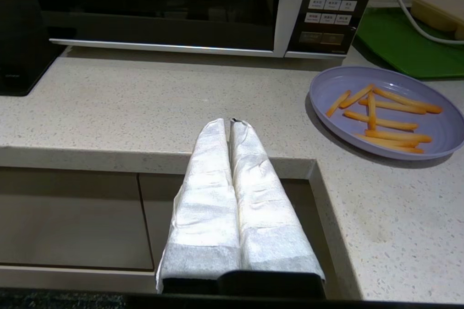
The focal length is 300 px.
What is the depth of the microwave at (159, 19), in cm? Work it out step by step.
True span ≈ 47.5 cm
Endpoints: (43, 19), (360, 19)
Span in the image = 360 − 43 = 317 px
Depth = focal length × true span / span in the image = 300 × 47.5 / 317 = 45.0 cm
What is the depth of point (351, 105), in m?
0.408
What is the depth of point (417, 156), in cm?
31.9
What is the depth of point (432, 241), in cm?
27.3
